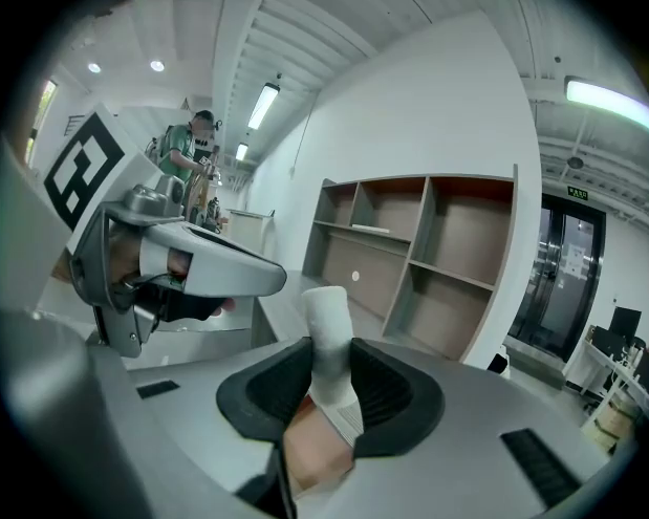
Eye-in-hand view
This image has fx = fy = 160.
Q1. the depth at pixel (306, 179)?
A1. 135.1 cm

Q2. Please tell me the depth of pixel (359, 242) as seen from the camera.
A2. 77.3 cm

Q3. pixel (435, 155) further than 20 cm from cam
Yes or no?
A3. yes

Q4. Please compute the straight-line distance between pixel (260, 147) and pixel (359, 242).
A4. 395.0 cm

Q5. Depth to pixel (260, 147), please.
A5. 320.5 cm

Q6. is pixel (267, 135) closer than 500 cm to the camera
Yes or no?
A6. yes

